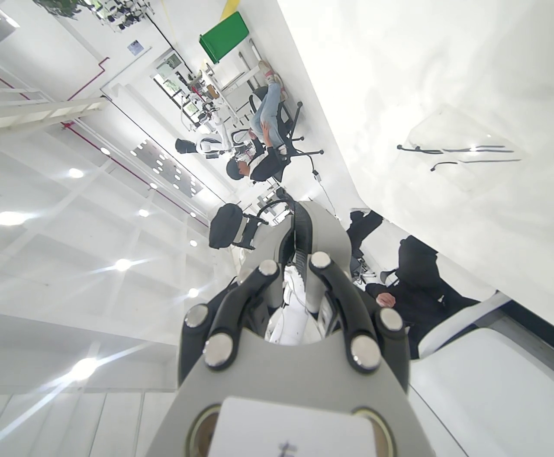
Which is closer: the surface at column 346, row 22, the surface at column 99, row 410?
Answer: The surface at column 346, row 22
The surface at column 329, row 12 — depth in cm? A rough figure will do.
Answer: 24 cm
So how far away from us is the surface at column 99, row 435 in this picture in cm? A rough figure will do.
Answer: 249 cm
